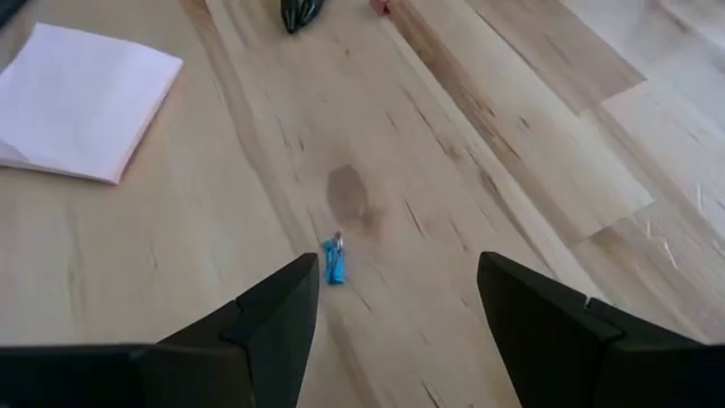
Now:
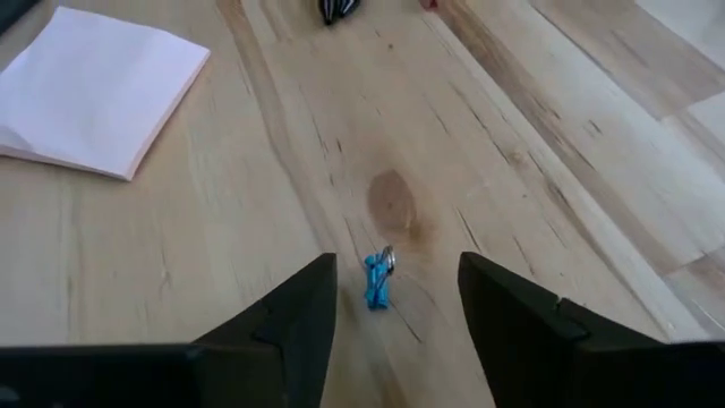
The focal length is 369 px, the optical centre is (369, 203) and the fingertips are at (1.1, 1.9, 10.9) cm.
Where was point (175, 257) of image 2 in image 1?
[161, 251]
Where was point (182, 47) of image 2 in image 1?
[156, 59]
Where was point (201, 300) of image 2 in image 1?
[188, 290]
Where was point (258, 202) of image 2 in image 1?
[232, 199]
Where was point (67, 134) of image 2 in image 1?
[57, 144]
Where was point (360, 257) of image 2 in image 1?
[320, 243]
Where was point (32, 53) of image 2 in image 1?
[17, 70]
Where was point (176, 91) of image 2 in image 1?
[152, 102]
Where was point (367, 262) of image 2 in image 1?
[325, 246]
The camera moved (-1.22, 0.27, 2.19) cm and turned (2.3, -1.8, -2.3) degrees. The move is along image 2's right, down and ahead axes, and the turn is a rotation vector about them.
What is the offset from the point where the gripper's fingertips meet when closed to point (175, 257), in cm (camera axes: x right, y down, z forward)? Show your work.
Same point in image 1: (161, 251)
Lens distortion: small
Without the rotation = (161, 251) rotated by (-2.3, 1.8, 2.3) degrees = (173, 257)
Parallax in x = 173 - 175 = -2 px, too small to triangulate
Depth by eye ~ 12.9 cm
Right of the camera = (x - centre x) * depth / focal length = (175 - 369) * 12.9 / 369 = -6.8 cm
Down from the camera = (y - centre y) * depth / focal length = (257 - 203) * 12.9 / 369 = 1.9 cm
Offset = (right, down, depth) - fingertips = (-6.8, 1.9, 12.9) - (1.1, 1.9, 10.9) = (-7.9, 0.0, 2.0) cm
Is that point where the fingertips would close? no
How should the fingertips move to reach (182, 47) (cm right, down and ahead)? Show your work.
Same point in image 1: (156, 59)
Lens distortion: small
Without the rotation = (156, 59) rotated by (-2.3, 1.8, 2.3) degrees = (180, 70)
Parallax in y = 70 - 47 = 23 px
Pixels from centre = 70 - 203 = -133 px
Depth = (focal length * move down - pixels from centre * move ahead) / parallax = (369 * 0.27 - (-133) * 2.19) / 23 = (99.63 - (-291.27)) / 23 = 390.9 / 23 = 17.0 cm
Right of the camera = (x - centre x) * depth / focal length = (182 - 369) * 17.0 / 369 = -8.6 cm
Down from the camera = (y - centre y) * depth / focal length = (47 - 203) * 17.0 / 369 = -7.2 cm
Offset = (right, down, depth) - fingertips = (-8.6, -7.2, 17.0) - (1.1, 1.9, 10.9) = (-9.7, -9.1, 6.1) cm
Is that point where the fingertips would close? no
